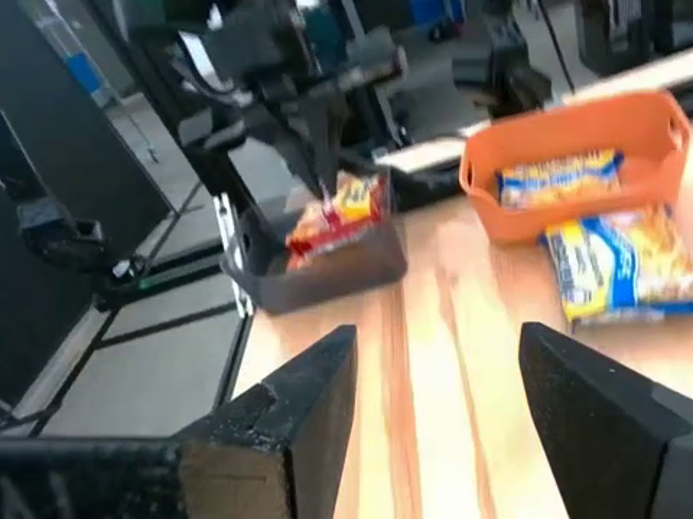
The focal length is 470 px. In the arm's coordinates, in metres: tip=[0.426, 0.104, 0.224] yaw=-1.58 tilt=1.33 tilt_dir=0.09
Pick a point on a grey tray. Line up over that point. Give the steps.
Grey tray: pixel (347, 274)
Where the gripper would land: below the picture
Error right in the picture ≈ -0.134 m
Error up in the picture ≈ 0.311 m
Picture right, in the arm's axes = (cos(yaw), sin(yaw)) = (cos(-1.58), sin(-1.58)) = (-0.009, -1.000)
Picture up, in the arm's axes = (-sin(yaw), cos(yaw)) = (1.000, -0.009)
Move = error right × picture right + error up × picture up = -0.134 × (-0.009, -1.000) + 0.311 × (1.000, -0.009) = (0.312, 0.131) m
Goal = tip + move = (0.426, 0.104) + (0.312, 0.131) = (0.738, 0.235) m
Length of the move = √(0.312² + 0.131²) = 0.338 m
Lined up before moving (within 0.02 m)? 0.338 ≥ 0.02, so no
